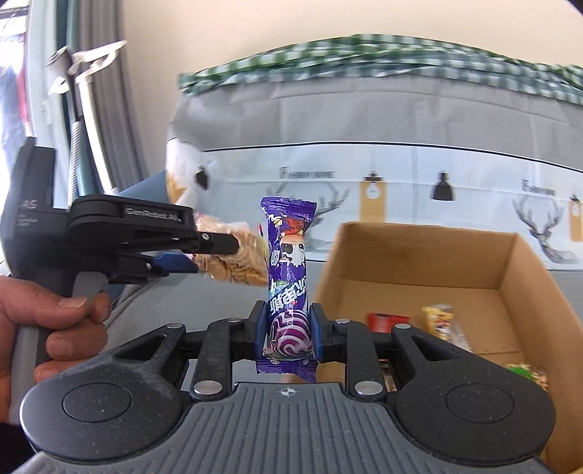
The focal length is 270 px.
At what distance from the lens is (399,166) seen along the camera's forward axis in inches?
22.13

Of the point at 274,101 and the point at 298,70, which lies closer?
the point at 298,70

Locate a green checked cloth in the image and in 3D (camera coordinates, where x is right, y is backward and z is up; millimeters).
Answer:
(364, 54), at (174, -500, 439)

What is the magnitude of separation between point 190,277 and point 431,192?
1.803 feet

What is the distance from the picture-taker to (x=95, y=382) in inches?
1.92

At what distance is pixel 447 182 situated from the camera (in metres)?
0.535

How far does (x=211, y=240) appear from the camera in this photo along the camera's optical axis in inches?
8.03

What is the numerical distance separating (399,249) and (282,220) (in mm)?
271

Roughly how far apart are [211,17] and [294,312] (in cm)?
100.4

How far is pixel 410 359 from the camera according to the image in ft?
0.219

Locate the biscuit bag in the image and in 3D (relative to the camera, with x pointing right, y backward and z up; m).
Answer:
(237, 266), at (-0.046, -0.241, -0.019)

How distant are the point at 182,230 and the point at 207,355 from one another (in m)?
0.112

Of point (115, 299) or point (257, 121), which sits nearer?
point (115, 299)

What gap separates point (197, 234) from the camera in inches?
7.04

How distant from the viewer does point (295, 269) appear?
0.135 m

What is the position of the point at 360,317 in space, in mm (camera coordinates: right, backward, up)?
(98, -354, -98)

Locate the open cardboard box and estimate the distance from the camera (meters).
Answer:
(510, 262), 0.312 meters

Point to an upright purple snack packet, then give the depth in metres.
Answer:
(288,270), 0.135 metres

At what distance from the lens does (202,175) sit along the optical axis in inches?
25.65

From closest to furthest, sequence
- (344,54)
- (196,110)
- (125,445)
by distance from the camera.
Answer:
(125,445) < (344,54) < (196,110)

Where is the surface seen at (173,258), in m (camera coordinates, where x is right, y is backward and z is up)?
(-0.108, -0.238, -0.013)
